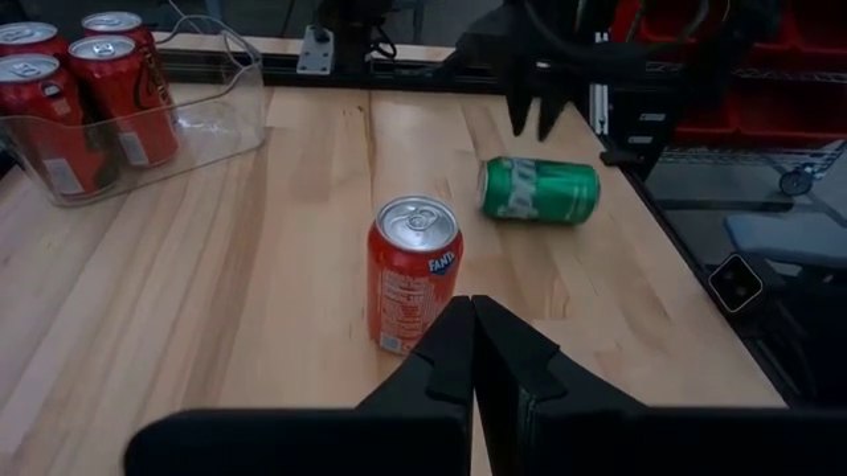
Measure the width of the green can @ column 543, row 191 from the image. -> 6.3 cm.
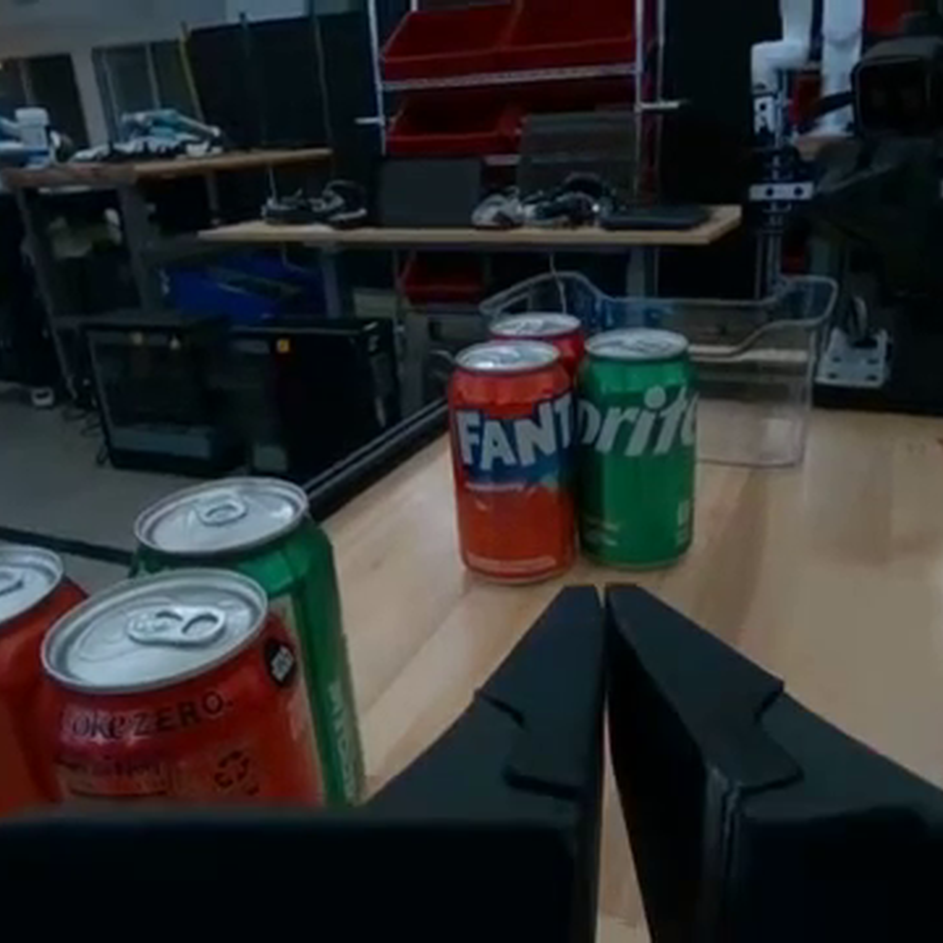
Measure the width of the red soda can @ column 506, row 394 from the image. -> 5.9 cm.
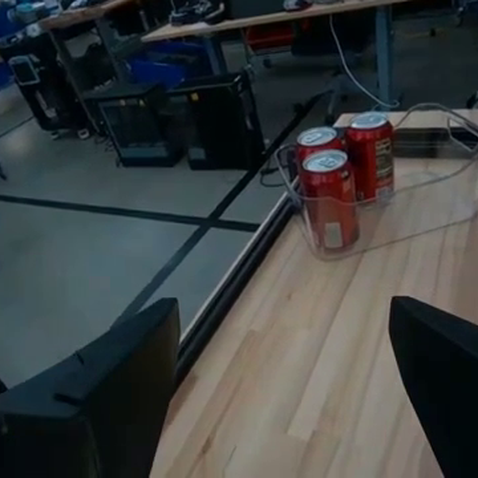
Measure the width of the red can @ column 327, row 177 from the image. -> 6.3 cm.
